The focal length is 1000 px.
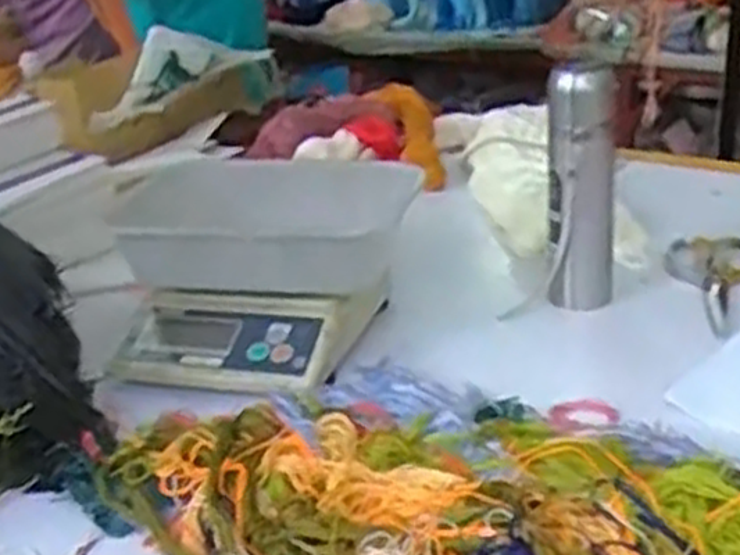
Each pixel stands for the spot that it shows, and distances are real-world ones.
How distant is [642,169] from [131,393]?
0.75 meters

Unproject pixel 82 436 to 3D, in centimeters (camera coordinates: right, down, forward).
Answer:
(-21.7, 12.0, 75.4)

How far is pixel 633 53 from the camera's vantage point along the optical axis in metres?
2.59

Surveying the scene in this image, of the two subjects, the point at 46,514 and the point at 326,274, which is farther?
the point at 326,274

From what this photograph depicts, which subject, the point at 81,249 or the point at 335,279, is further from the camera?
the point at 81,249

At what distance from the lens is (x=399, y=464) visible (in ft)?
2.15

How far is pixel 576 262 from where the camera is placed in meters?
0.98

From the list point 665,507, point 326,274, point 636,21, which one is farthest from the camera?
point 636,21

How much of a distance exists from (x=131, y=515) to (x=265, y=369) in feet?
0.64

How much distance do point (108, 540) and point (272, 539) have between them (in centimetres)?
12.7

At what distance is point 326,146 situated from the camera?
55.60 inches

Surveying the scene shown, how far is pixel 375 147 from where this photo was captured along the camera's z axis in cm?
145.0

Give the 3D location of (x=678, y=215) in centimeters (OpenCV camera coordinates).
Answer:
(38.3, -7.7, 125.4)

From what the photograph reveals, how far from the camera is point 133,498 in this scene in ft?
2.30

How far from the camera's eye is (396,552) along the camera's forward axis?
1.876 ft

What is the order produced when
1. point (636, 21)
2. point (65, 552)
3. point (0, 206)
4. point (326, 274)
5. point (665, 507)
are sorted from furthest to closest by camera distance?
point (636, 21) > point (0, 206) > point (326, 274) > point (65, 552) > point (665, 507)

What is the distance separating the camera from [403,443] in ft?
2.24

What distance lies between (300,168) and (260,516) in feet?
1.51

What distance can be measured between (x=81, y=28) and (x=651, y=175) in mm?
1798

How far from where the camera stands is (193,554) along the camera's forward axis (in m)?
0.65

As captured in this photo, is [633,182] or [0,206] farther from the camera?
[633,182]

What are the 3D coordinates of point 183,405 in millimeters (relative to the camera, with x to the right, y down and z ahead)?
(-156, 108, 839)

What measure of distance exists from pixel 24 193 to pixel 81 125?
22.5 cm
